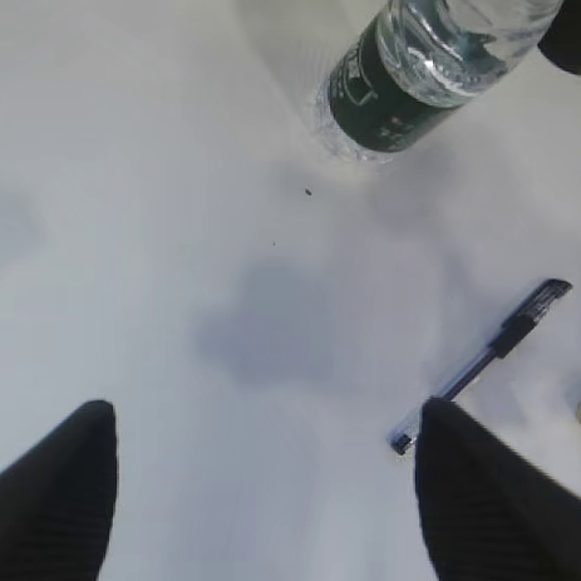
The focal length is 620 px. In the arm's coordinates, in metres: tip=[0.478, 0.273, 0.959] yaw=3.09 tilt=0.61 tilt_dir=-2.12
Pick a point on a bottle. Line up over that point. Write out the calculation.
Bottle: pixel (427, 55)
Spot straight below the gripper: (139, 403)
Offset right in the image ≈ 0.098 m
Offset up in the image ≈ 0.143 m
Image right, in the arm's axes = (cos(yaw), sin(yaw)) = (cos(3.09), sin(3.09)) = (-0.999, 0.052)
Image up, in the arm's axes = (-sin(yaw), cos(yaw)) = (-0.052, -0.999)
Move = offset right * image right + offset up * image up = 0.098 * (-0.999, 0.052) + 0.143 * (-0.052, -0.999) = (-0.105, -0.138) m
Goal = tip + move = (0.478, 0.273) + (-0.105, -0.138) = (0.373, 0.135) m
Length of the move = sqrt((-0.105)^2 + (-0.138)^2) = 0.173 m
Lined up before moving (within 0.02 m)? 0.173 >= 0.02, so no
